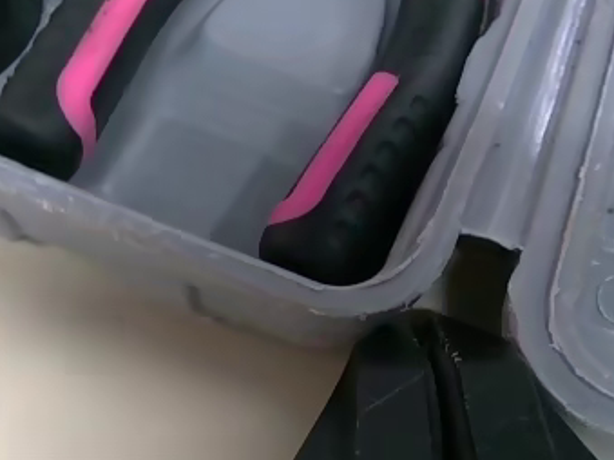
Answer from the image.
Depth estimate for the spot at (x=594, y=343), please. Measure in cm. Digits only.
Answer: 8.6
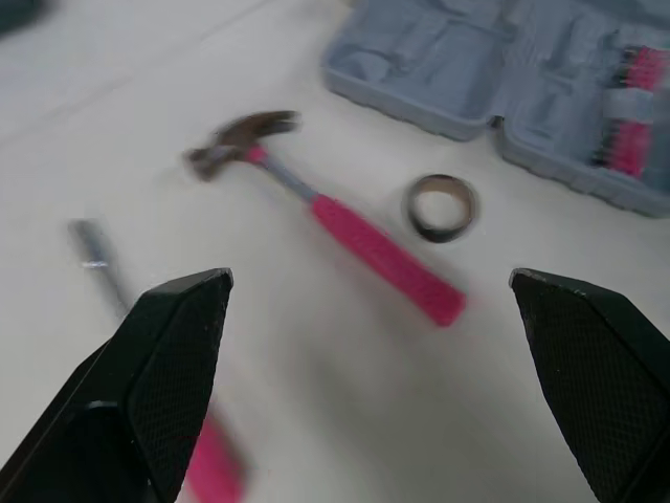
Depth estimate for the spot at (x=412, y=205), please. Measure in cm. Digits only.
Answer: 24.9
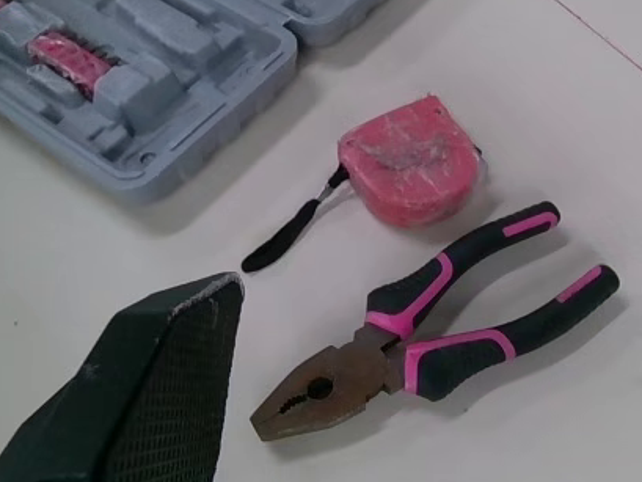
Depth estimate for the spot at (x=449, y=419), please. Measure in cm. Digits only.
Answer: 22.6
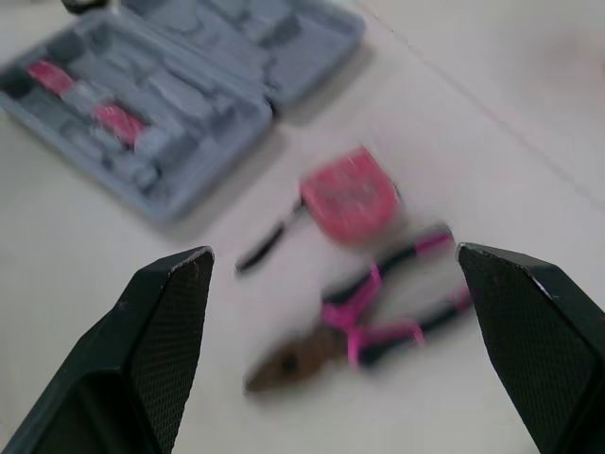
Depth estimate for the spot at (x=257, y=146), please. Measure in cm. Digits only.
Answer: 27.6
